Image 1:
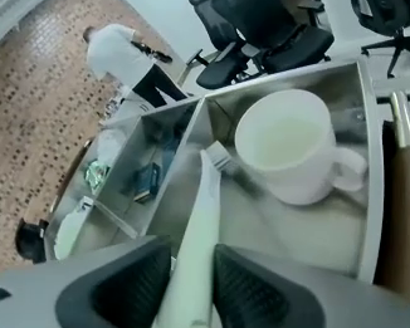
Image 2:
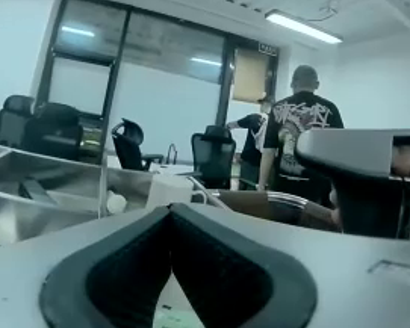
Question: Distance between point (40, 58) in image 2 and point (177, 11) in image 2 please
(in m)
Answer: 1.91

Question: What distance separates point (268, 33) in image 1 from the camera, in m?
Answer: 1.23

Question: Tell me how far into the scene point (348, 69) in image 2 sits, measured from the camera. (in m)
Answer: 3.20

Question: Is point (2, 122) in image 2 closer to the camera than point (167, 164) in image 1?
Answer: No.

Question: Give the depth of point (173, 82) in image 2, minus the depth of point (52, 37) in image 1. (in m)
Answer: 1.36

